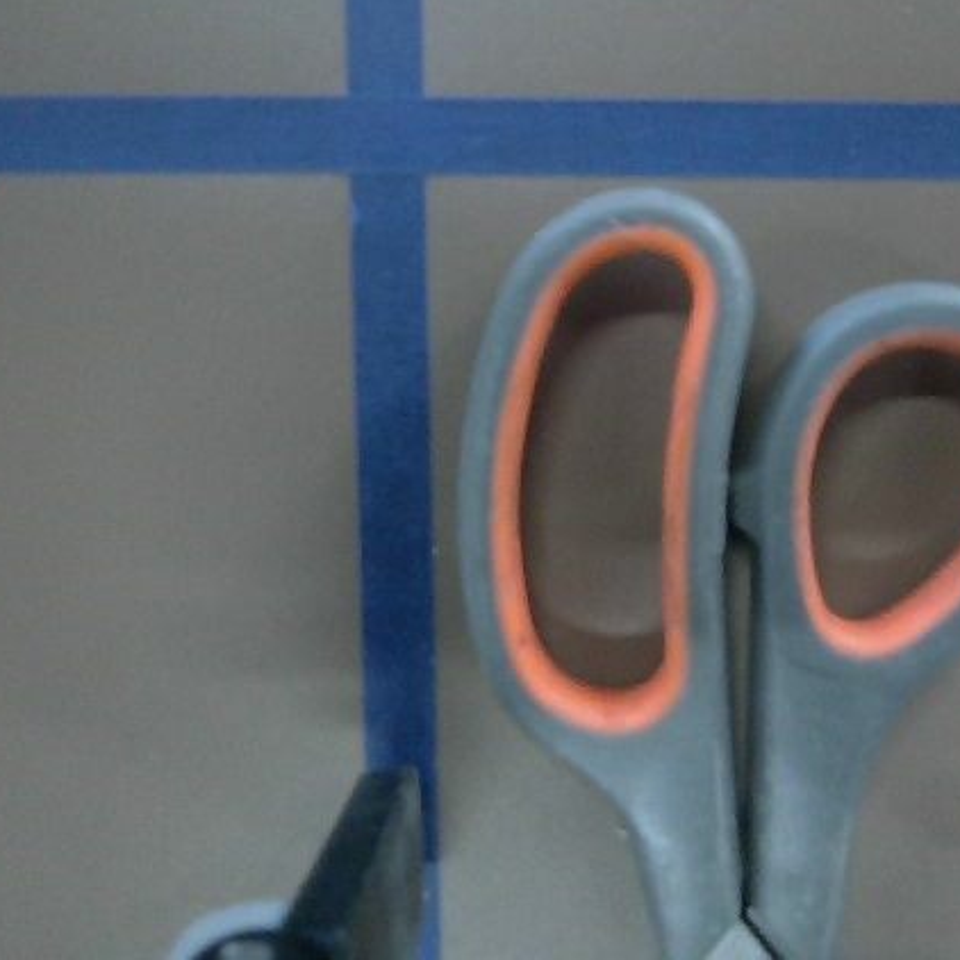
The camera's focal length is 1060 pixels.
Seen from the gripper's frame, the fingertips reach the handle near (x=836, y=676) by moving 0.6 inches to the right, 1.1 inches up and 0.9 inches back.
